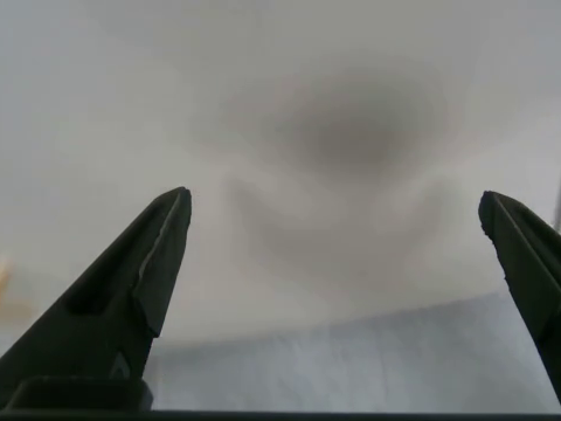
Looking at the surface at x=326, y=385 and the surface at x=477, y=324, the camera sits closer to the surface at x=477, y=324.
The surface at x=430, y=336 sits 24.1 inches from the camera.
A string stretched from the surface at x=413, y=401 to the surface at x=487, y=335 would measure 6.3 inches.
